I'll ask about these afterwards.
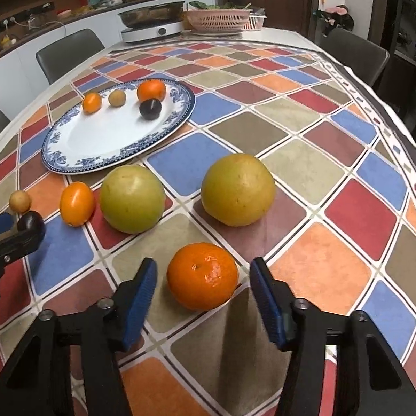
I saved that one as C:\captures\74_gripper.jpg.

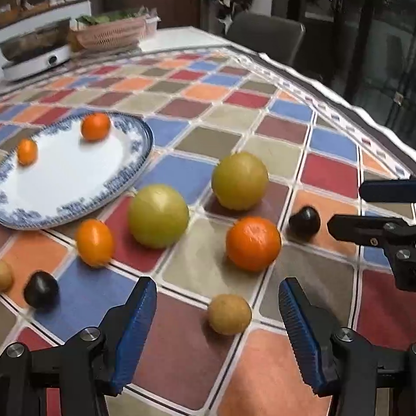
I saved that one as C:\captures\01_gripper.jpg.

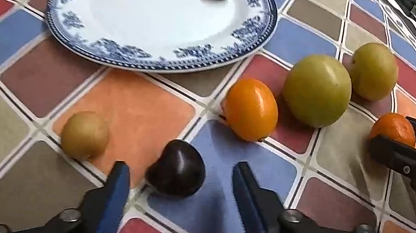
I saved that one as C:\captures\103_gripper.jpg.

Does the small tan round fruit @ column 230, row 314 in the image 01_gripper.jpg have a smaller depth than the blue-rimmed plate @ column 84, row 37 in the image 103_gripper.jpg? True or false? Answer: true
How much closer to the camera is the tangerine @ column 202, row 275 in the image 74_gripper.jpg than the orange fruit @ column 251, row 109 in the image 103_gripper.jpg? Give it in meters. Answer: 0.031
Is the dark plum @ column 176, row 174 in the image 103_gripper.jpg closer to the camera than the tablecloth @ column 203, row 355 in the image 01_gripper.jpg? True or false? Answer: true
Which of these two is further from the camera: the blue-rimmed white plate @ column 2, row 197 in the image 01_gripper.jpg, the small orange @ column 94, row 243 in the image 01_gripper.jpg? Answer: blue-rimmed white plate
